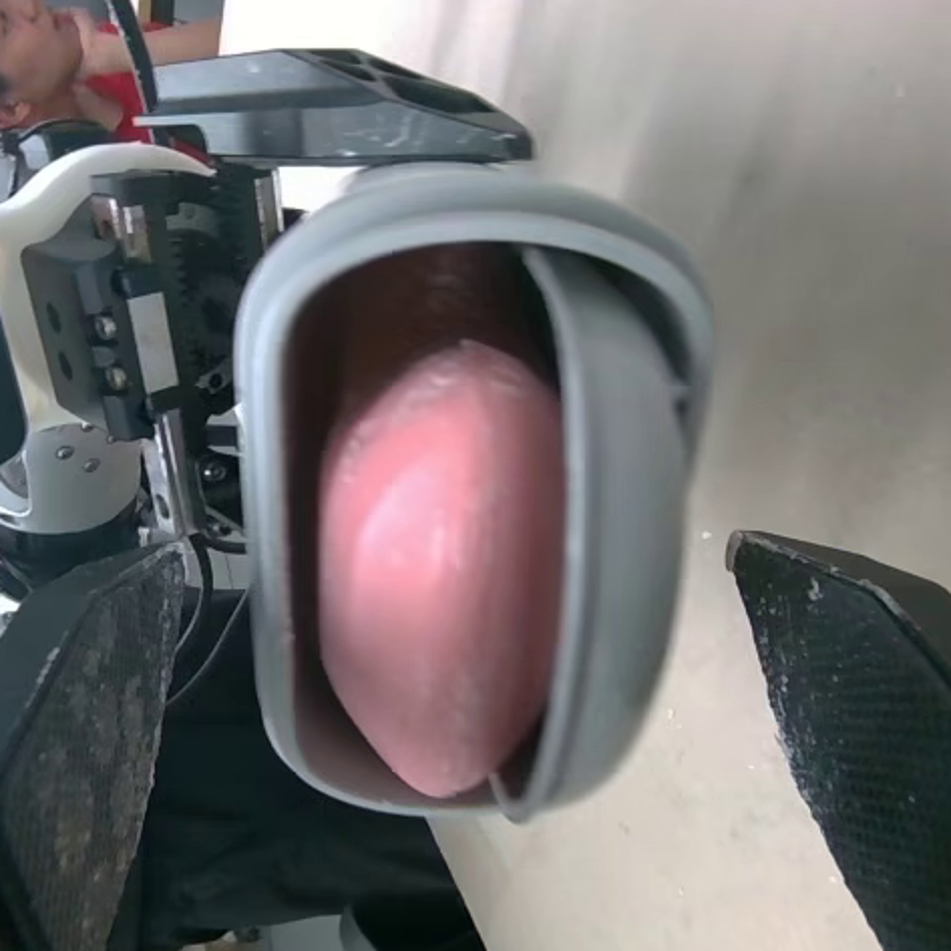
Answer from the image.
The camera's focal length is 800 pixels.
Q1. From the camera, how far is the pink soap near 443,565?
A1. Around 0.062 m.

